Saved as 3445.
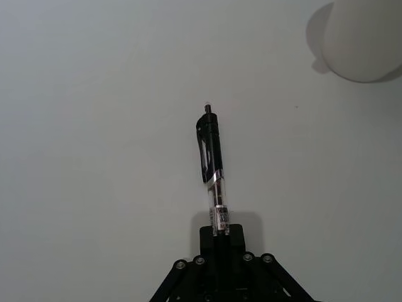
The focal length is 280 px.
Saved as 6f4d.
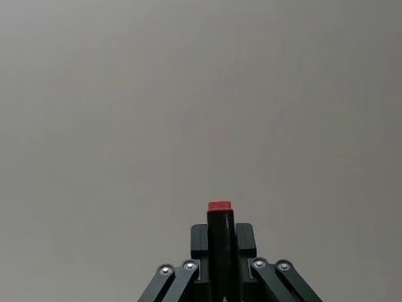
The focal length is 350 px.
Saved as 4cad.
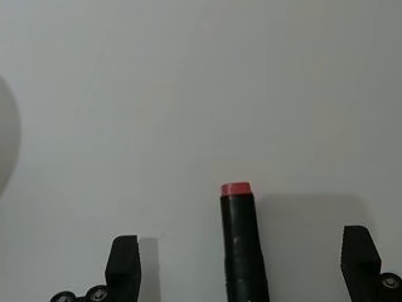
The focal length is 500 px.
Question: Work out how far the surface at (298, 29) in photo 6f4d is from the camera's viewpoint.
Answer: The depth is 13.2in.

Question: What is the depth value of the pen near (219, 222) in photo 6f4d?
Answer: About 6.1in from the camera.

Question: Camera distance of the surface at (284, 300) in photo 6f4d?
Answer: Close to 4.8in.

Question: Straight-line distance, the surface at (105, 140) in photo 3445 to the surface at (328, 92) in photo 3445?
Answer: roughly 6.8in

